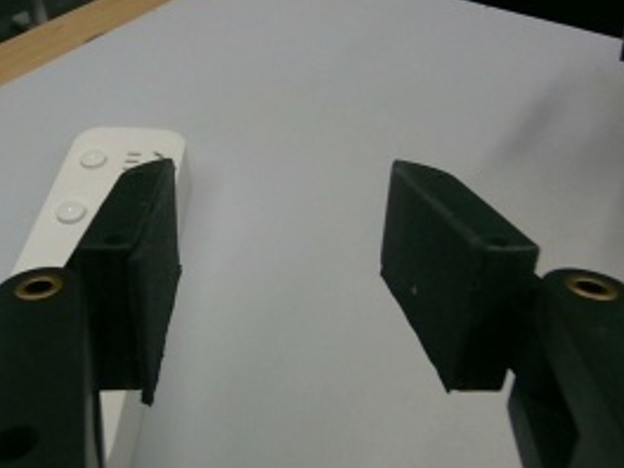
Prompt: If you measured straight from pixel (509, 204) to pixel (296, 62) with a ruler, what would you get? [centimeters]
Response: About 20.6 cm

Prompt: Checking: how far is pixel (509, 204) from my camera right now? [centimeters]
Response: About 33.0 cm

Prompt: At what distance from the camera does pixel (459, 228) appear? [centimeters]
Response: About 8.5 cm

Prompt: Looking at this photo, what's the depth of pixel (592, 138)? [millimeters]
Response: About 381 mm

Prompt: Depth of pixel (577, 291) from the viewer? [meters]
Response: About 0.078 m

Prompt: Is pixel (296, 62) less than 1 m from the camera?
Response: Yes

